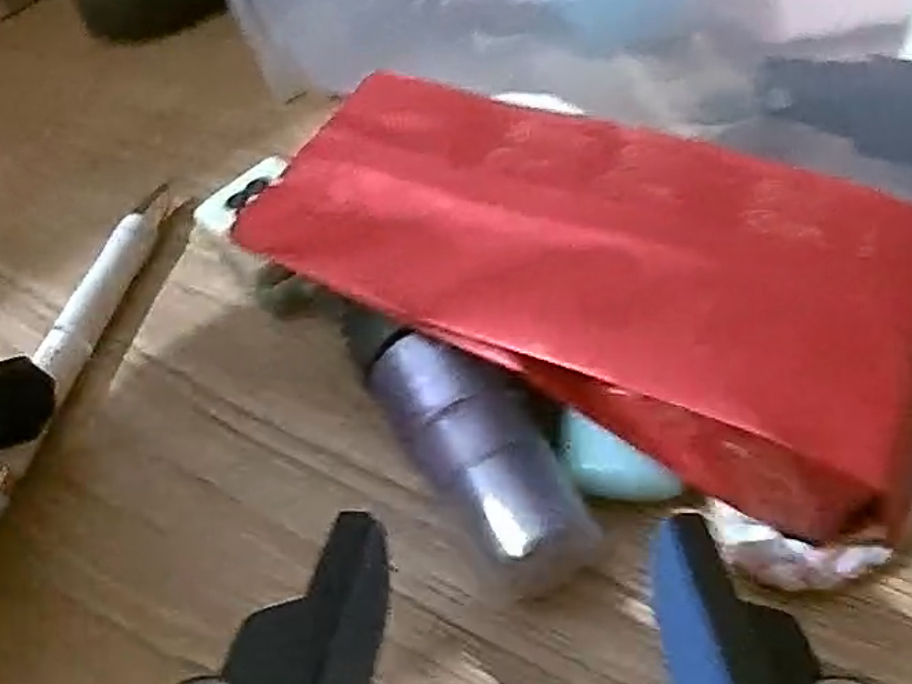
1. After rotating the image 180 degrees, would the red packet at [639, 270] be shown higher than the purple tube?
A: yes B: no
B
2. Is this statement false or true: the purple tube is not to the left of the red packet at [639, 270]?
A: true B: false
B
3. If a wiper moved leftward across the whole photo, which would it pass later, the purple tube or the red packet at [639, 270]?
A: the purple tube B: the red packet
A
